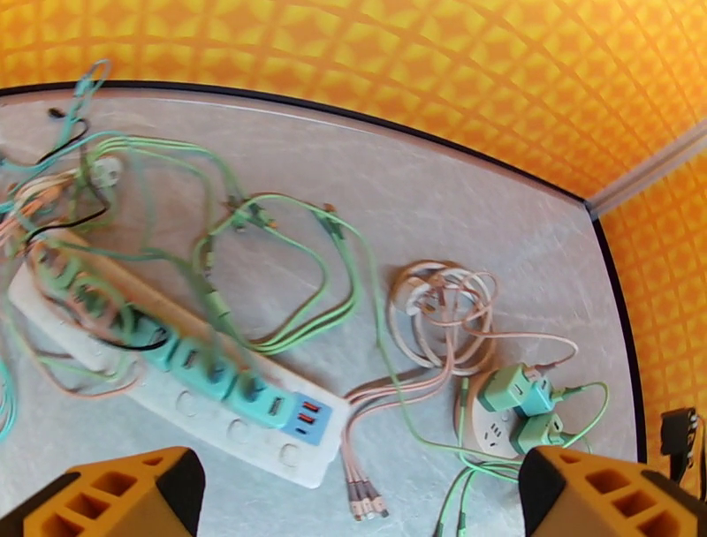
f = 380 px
[request] Are my fingertips within 25 centimetres of the pink coil near 442,305?
(1) No (2) Yes
[reply] 1
